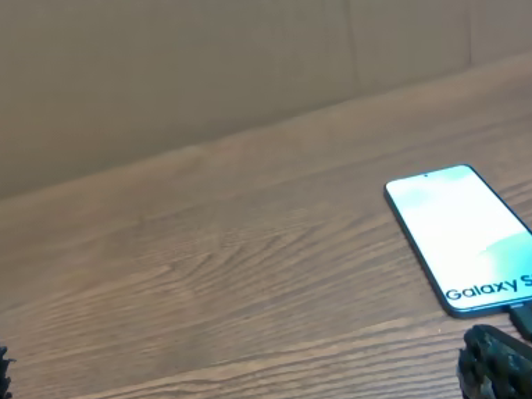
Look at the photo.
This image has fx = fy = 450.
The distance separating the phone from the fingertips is 26.8 cm.
